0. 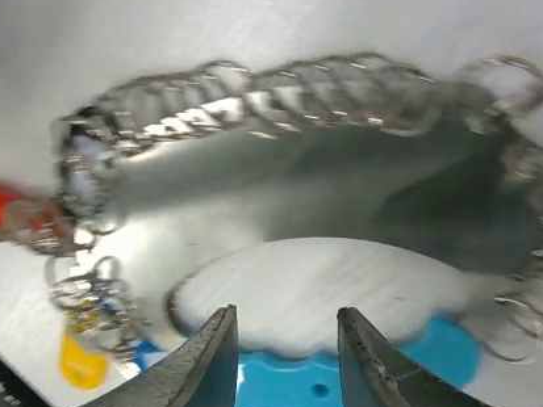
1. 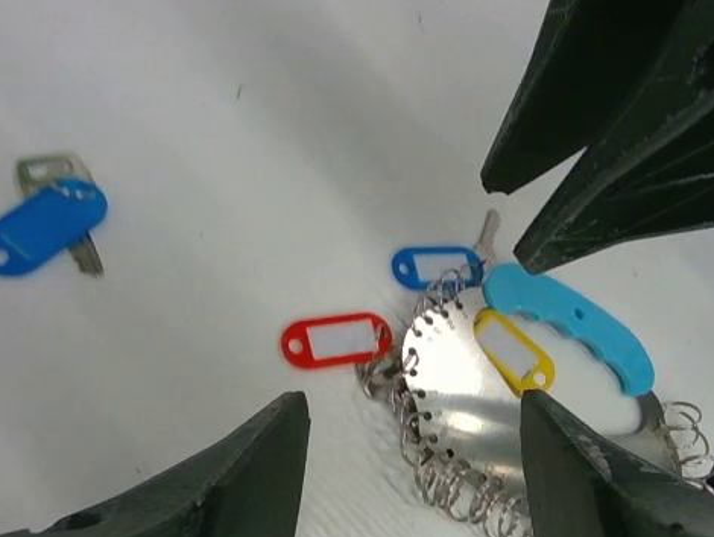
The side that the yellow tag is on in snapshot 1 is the right.
